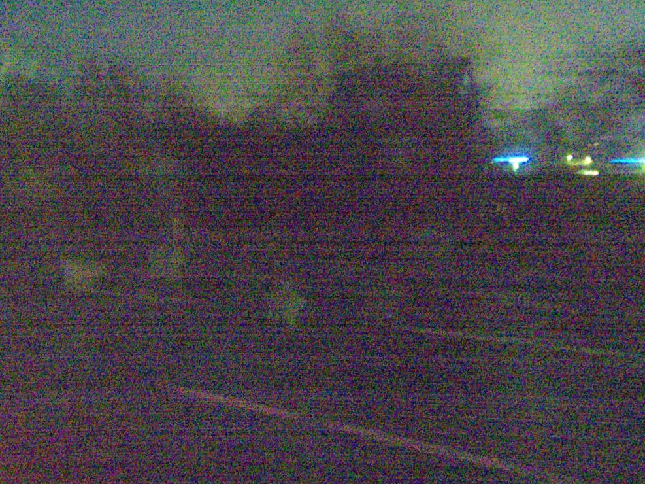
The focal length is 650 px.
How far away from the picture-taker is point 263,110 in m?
28.5

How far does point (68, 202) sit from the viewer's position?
32.6 meters

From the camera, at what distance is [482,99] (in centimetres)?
2501

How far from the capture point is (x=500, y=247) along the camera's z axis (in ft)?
72.5

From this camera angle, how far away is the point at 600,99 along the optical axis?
74.2ft

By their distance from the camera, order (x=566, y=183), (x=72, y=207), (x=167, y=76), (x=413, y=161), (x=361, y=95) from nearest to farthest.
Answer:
1. (x=566, y=183)
2. (x=413, y=161)
3. (x=361, y=95)
4. (x=167, y=76)
5. (x=72, y=207)

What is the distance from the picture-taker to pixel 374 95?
26.9 metres

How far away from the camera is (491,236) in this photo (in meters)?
22.7

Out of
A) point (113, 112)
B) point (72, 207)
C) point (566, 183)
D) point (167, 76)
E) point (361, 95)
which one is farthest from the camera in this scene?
point (113, 112)

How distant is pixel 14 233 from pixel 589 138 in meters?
26.9

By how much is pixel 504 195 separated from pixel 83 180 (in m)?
20.6

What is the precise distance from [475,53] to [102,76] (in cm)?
2189

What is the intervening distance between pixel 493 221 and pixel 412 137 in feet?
12.9

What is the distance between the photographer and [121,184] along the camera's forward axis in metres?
30.3

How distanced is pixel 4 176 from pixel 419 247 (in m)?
25.8

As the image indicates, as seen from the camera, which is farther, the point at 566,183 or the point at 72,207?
the point at 72,207

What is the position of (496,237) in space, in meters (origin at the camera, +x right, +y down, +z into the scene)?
(5.54, -0.21, 22.60)

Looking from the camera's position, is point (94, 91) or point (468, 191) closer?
point (468, 191)

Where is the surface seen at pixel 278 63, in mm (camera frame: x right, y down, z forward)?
(-1977, -7857, 29135)

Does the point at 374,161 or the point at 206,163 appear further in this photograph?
the point at 206,163

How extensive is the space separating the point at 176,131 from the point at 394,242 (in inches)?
487

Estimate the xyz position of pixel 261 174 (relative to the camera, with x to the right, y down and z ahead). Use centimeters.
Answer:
(-261, -278, 2761)

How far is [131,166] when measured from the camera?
32.1 m
